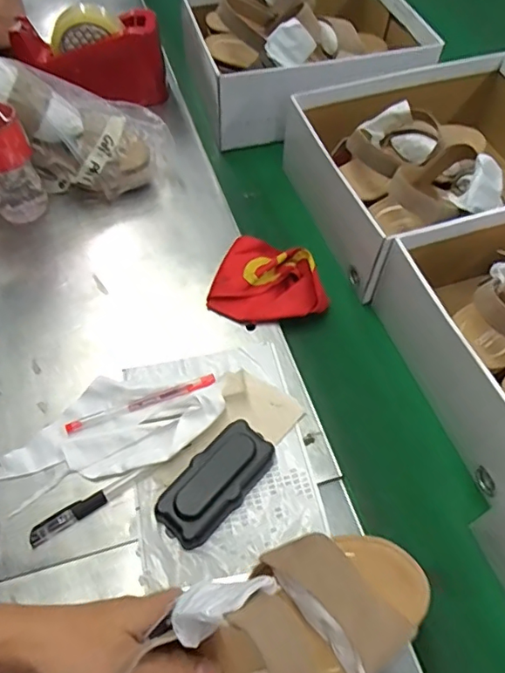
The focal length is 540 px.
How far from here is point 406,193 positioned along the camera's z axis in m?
0.53

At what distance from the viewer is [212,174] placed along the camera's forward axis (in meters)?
0.69

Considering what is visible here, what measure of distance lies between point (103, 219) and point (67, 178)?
6.5cm

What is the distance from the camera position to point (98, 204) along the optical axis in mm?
647

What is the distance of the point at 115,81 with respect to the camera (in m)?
0.72

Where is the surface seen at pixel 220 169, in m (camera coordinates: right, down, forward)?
(-0.044, -0.227, 0.720)

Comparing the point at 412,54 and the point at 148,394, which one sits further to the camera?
the point at 412,54

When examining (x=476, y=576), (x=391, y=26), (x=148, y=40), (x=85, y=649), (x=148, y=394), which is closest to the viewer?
(x=85, y=649)

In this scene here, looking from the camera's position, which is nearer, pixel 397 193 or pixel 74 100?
pixel 397 193

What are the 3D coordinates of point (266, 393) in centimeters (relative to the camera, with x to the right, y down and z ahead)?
(1.3, 5.4, 51.7)

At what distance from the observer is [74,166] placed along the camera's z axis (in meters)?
0.61

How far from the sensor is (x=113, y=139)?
60.9 centimetres

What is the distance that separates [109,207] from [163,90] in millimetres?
239

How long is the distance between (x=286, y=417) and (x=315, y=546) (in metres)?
0.13

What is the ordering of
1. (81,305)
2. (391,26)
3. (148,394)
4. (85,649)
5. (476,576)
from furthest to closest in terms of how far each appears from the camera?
1. (391,26)
2. (81,305)
3. (148,394)
4. (476,576)
5. (85,649)

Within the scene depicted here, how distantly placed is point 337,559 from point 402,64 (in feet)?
1.92

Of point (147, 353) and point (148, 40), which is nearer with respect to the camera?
point (147, 353)

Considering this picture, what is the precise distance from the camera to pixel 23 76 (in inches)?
22.81

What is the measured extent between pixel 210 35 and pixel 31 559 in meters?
0.67

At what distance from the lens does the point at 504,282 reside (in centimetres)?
48.9

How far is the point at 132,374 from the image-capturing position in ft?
1.72

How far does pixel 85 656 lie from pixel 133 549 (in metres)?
0.13

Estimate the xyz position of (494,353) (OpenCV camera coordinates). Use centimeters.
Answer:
(20.7, 1.4, 47.5)
